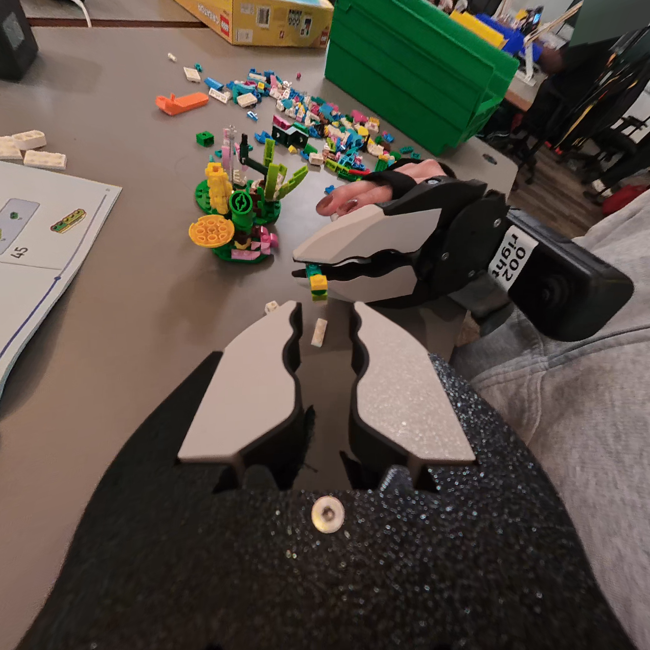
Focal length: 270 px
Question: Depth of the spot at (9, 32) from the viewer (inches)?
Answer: 9.5

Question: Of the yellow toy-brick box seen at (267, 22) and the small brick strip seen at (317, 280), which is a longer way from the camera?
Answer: yellow toy-brick box

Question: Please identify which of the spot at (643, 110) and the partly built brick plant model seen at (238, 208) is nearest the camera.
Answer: partly built brick plant model seen at (238, 208)

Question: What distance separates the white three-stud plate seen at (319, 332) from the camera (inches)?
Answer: 8.6

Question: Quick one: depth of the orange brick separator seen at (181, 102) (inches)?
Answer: 12.4

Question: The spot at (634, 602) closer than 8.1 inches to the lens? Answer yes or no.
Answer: yes

